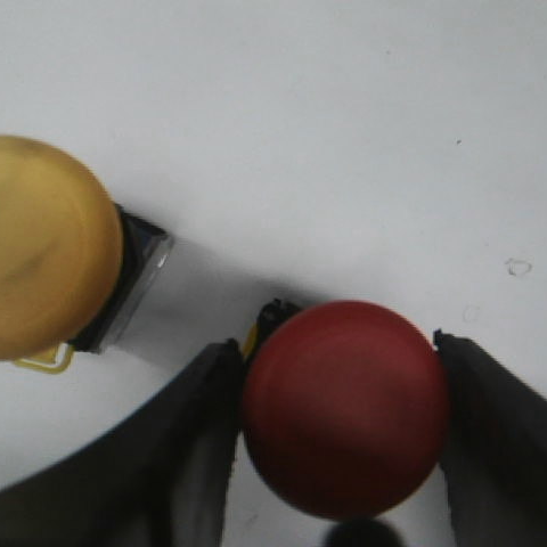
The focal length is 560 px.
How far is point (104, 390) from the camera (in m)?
0.17
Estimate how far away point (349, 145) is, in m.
0.19
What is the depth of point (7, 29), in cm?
17.1
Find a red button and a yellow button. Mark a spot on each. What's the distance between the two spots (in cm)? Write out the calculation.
Red button: at (345, 396), depth ≈ 10.1 cm
Yellow button: at (46, 244), depth ≈ 9.6 cm
Offset in the image plane ≈ 5.8 cm
Depth offset = 10.1 − 9.6 = 0.5 cm
Distance = √(offset in the image plane² + depth offset²) = √(5.8² + 0.5²) = 5.8 cm
